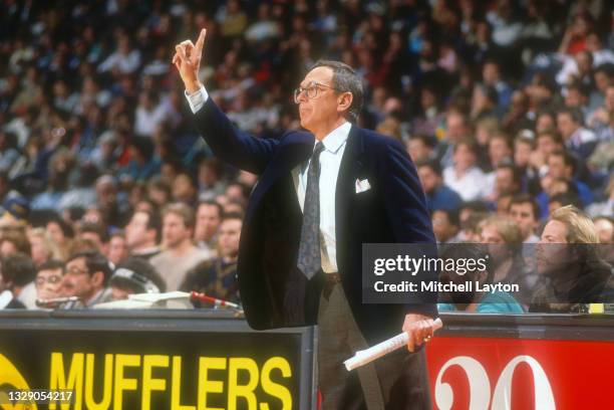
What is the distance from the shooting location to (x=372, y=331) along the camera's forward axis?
20.9 feet

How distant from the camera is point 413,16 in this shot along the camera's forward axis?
22.4m

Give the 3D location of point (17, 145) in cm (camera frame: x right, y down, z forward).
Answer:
(-386, -80, 2681)

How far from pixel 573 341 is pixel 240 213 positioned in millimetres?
8724

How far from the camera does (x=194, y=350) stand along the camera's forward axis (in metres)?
8.14

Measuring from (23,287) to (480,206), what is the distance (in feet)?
13.0

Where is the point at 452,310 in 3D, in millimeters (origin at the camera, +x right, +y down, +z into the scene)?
(531, 382, 7320)

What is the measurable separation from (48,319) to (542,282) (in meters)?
2.68

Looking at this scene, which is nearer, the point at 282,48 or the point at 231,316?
the point at 231,316

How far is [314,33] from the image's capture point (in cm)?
2352

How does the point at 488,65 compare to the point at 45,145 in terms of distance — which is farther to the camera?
the point at 45,145

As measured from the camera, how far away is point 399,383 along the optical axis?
6.40 metres

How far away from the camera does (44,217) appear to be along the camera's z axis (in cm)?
2227

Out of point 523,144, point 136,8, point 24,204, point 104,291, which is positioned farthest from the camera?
point 136,8

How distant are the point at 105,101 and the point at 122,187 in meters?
3.48

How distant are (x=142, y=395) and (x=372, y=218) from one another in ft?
7.22

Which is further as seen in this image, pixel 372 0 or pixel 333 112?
pixel 372 0

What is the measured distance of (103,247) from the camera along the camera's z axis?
17.8 meters

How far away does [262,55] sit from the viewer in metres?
24.5

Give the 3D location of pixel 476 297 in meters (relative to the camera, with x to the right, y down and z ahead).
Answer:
(0.60, 0.33, 7.12)

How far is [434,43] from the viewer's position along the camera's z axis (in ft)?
69.7

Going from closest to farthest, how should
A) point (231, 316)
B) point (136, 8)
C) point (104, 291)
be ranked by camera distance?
point (231, 316) → point (104, 291) → point (136, 8)

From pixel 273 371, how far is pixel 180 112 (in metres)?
17.2
